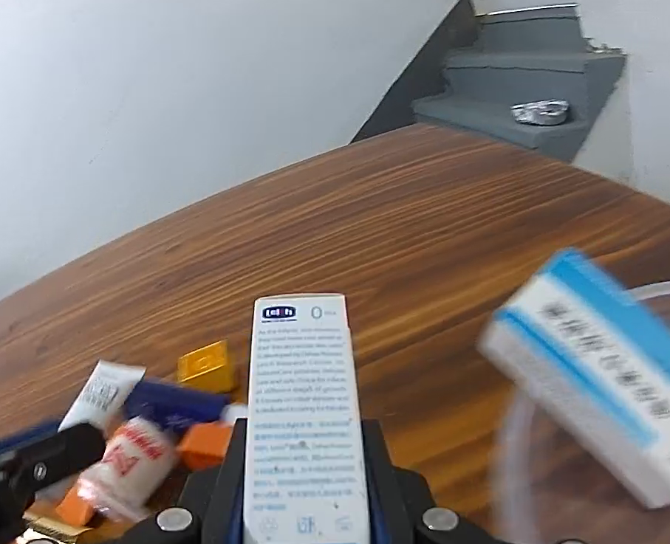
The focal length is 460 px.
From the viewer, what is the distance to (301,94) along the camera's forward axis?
5.989 ft

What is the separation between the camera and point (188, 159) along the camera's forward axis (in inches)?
71.39

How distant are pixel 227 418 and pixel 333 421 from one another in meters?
0.157

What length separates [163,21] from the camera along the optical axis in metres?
1.553

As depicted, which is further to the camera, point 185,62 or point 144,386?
point 185,62

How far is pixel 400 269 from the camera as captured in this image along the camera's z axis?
0.369 m

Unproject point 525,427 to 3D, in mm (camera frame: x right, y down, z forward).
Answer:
(77, 60, 162)

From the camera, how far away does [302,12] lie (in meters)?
1.682

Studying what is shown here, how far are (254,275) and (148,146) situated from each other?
62.04 inches

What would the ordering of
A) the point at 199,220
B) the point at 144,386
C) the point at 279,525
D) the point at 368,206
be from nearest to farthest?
the point at 279,525 < the point at 144,386 < the point at 368,206 < the point at 199,220

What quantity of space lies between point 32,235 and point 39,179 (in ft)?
0.865

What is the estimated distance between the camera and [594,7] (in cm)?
112.5

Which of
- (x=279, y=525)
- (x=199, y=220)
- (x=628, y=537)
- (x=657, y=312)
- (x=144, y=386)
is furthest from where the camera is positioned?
(x=199, y=220)

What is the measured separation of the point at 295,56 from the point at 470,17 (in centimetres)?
85.8

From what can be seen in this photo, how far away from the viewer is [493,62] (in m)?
1.558

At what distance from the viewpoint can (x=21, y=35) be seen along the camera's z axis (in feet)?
4.523

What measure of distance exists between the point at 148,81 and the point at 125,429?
178.1 cm

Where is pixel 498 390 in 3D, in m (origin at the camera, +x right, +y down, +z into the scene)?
(0.089, 0.062, 0.228)

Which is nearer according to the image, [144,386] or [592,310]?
[592,310]

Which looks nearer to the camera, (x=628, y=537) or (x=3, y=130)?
(x=628, y=537)

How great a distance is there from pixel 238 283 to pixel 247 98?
1555mm

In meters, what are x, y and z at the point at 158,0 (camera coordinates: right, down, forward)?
(-0.682, -1.126, 1.507)

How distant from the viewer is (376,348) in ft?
0.952
